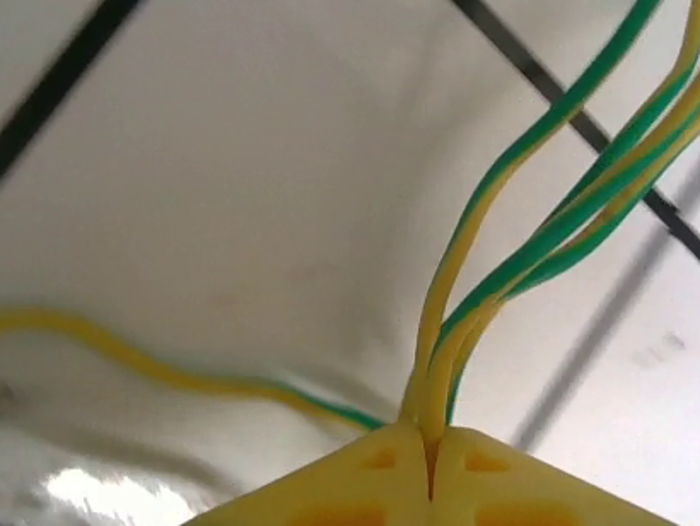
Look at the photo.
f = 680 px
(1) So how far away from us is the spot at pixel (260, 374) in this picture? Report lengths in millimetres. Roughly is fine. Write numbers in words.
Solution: one hundred five millimetres
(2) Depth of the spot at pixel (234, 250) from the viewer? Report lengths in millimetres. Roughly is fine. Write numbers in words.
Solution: ninety-eight millimetres
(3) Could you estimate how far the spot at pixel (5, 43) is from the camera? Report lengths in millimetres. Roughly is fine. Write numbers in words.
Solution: eighty-one millimetres
